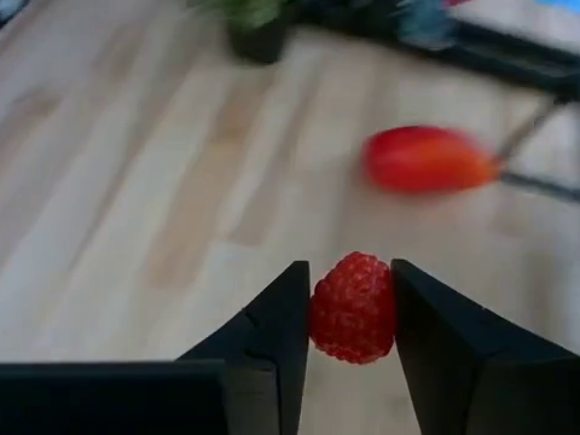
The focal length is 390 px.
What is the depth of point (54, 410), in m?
0.036
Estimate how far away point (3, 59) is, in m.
0.366
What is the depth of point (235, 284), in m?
0.301
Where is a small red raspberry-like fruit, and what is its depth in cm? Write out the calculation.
Pixel: (354, 307)
Endpoints: (351, 362), (357, 251)
Span in pixels = √((357 - 351)² + (362 - 251)²) = 111 px
Real span ≈ 2.8 cm
Depth = focal length · real span / span in pixels = 390 · 2.8 / 111 = 9.8 cm
